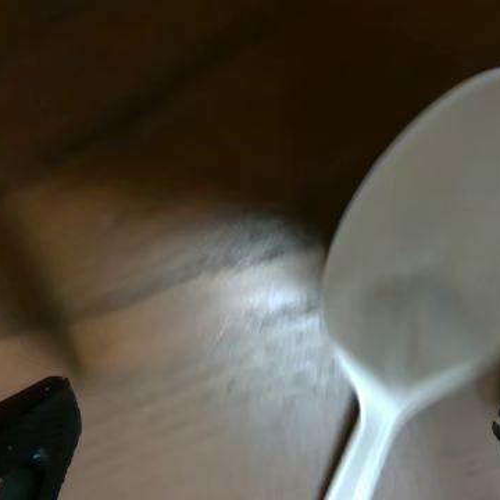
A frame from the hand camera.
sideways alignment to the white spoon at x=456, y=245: 3 centimeters to the right
